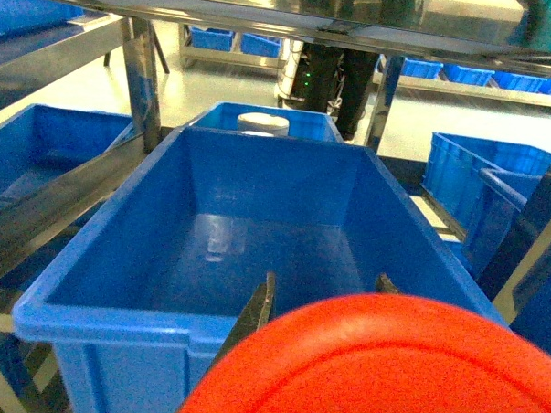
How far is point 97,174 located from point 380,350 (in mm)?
877

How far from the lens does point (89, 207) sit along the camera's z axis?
76.9 centimetres

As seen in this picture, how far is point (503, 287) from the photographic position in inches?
15.06

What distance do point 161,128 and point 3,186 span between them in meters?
0.468

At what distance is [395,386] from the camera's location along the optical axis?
0.060m

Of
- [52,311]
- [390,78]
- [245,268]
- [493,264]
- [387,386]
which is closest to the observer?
[387,386]

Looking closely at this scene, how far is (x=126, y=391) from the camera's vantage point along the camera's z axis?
269mm

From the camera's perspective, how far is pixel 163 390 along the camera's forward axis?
265mm

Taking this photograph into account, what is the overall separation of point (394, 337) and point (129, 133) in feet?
3.826

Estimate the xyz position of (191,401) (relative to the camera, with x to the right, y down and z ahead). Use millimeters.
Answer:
(-15, 35, 65)

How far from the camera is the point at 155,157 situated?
1.677ft

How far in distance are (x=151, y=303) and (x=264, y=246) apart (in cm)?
23.1

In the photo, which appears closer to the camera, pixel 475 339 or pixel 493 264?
pixel 475 339

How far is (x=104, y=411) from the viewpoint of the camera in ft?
0.915

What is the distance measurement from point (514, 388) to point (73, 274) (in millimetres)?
297

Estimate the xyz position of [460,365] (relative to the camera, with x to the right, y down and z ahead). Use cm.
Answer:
(3.2, 2.8, 6.2)

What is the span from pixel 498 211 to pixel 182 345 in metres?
0.585

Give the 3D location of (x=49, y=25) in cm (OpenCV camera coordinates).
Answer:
(-47.0, -37.9, 79.5)

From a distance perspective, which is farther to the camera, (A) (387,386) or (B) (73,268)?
(B) (73,268)

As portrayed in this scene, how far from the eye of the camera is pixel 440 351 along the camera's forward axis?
6.3 centimetres

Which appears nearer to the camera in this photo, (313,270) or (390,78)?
(313,270)

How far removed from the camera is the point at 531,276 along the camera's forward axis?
1.189ft

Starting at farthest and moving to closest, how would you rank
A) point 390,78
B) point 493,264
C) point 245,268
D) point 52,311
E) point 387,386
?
point 390,78 > point 245,268 > point 493,264 > point 52,311 > point 387,386
